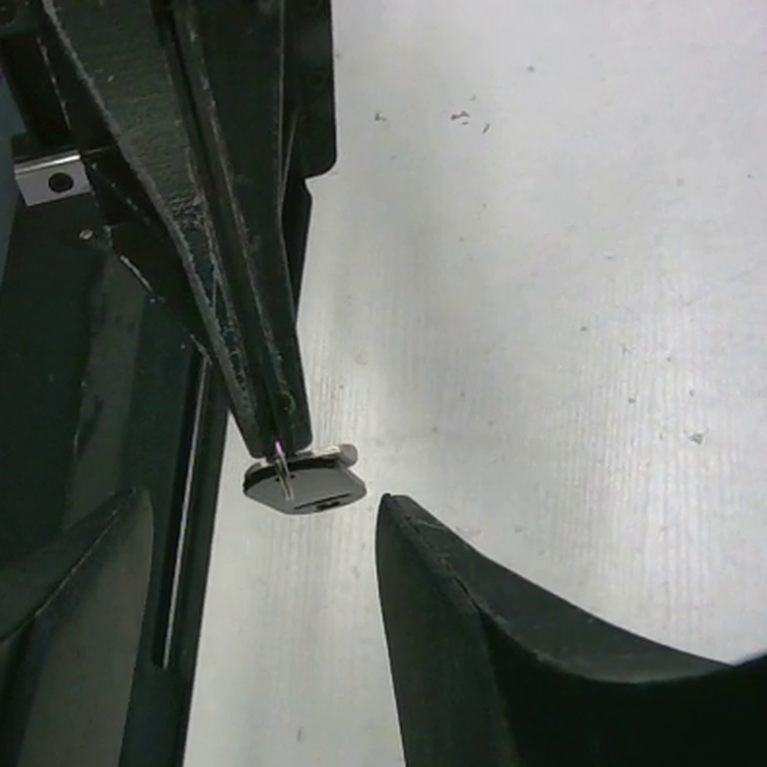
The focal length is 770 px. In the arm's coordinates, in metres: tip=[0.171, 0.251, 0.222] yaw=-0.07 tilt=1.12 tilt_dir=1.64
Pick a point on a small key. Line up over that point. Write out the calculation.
Small key: at (309, 482)
Spot straight below the gripper: (273, 517)
Offset right in the image: about 0.008 m
Offset up in the image: about 0.007 m
Image right, in the arm's axes = (cos(yaw), sin(yaw)) = (cos(-0.07), sin(-0.07)) = (0.998, -0.070)
Image up, in the arm's axes = (-sin(yaw), cos(yaw)) = (0.070, 0.998)
Move = offset right * image right + offset up * image up = 0.008 * (0.998, -0.070) + 0.007 * (0.070, 0.998) = (0.008, 0.006) m
Goal = tip + move = (0.171, 0.251) + (0.008, 0.006) = (0.179, 0.257) m
Length of the move = sqrt(0.008^2 + 0.006^2) = 0.010 m
Lined up before the move (within 0.02 m)? 0.010 < 0.02, so yes
